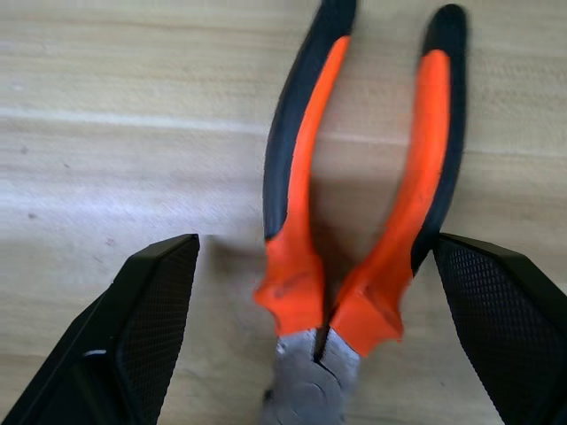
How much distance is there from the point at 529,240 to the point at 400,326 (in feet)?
0.17

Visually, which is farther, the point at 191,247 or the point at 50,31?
the point at 50,31

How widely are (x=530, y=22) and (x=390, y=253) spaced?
3.35 inches

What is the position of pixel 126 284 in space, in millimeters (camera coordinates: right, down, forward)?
(-30, 14, 68)

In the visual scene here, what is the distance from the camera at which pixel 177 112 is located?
0.356 ft

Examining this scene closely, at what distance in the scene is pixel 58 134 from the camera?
0.360 feet

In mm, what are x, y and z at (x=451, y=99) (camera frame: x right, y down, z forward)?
(46, -30, 94)

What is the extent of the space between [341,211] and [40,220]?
95 mm

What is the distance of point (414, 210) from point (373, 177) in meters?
0.02

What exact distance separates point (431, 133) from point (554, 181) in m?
0.05

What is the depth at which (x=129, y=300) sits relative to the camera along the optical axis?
6.4 centimetres

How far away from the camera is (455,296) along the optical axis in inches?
3.40

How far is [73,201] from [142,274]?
56mm

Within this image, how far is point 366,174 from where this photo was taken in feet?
0.35

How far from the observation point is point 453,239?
0.09 m

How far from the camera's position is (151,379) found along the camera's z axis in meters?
0.07

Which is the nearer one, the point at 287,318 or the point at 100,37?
the point at 287,318

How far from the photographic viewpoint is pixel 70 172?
0.361 ft

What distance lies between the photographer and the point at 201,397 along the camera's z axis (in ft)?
0.36

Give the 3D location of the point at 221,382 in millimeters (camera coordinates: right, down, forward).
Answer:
(-18, 53, 108)

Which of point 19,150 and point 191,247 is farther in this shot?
point 19,150
